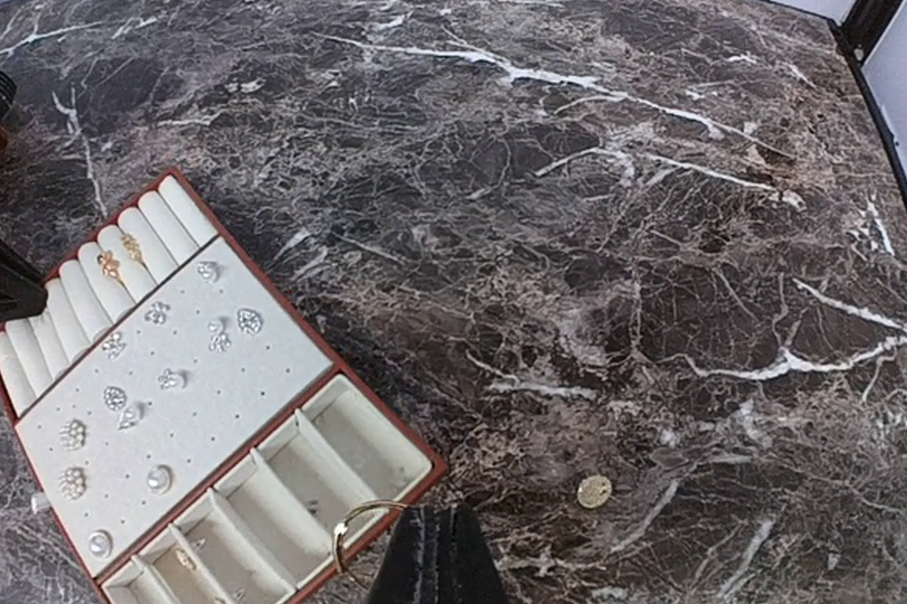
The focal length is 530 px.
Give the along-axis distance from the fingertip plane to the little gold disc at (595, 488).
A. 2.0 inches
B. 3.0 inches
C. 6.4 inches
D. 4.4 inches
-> B
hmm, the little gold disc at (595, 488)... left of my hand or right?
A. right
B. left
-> A
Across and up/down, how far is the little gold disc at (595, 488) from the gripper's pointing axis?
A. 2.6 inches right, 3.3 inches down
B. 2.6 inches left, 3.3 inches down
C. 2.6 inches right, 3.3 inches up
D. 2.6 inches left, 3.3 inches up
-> A
